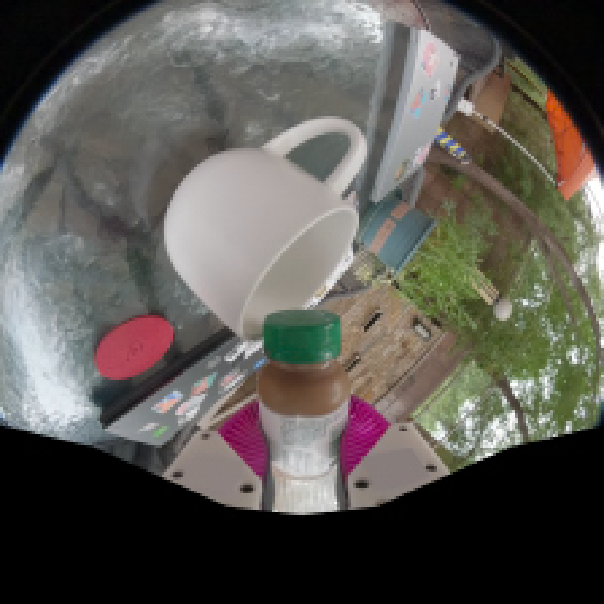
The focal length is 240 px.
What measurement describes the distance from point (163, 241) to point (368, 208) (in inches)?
14.30

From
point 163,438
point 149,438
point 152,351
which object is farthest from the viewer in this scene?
point 163,438

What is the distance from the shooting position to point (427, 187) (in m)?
2.81

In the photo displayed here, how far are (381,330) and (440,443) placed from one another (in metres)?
2.33

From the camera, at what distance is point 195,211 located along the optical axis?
0.10 meters

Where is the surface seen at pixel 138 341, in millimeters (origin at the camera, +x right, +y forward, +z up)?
(-144, 170, -36)

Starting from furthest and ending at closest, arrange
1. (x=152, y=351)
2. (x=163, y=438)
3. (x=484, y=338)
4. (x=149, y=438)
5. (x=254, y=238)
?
(x=484, y=338), (x=163, y=438), (x=149, y=438), (x=152, y=351), (x=254, y=238)

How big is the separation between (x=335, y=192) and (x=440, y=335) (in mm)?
3348

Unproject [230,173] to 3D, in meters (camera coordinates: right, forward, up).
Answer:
(-0.035, 0.099, 0.061)

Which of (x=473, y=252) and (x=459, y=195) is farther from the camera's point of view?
(x=459, y=195)

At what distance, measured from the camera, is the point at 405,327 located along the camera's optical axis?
299.8 cm

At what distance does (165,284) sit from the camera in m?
0.16

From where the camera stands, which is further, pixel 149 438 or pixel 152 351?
pixel 149 438

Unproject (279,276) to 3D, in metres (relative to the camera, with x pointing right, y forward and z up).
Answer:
(-0.015, 0.157, 0.016)

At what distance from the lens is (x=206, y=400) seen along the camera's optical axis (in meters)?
0.37

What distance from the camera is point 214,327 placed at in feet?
0.89

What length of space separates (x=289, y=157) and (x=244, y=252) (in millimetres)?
123

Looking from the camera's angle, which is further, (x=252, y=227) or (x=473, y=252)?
(x=473, y=252)

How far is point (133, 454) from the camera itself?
33.8 cm

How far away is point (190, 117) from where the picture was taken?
0.08 meters

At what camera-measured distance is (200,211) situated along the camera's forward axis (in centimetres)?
9.9

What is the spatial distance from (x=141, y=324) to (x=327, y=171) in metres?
0.23

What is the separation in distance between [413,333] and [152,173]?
332.9 centimetres
